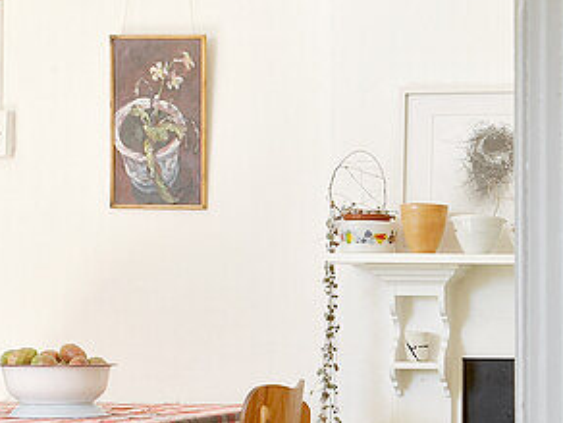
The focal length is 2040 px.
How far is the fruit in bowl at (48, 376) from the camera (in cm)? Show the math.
Endpoints: (3, 381), (111, 372)
Actual size ≈ 34.0 cm
Apparent size = √((111 - 3)² + (381 - 372)²) = 108 px
Depth = focal length · actual size / apparent size = 2040 · 34.0 / 108 = 642.2 cm
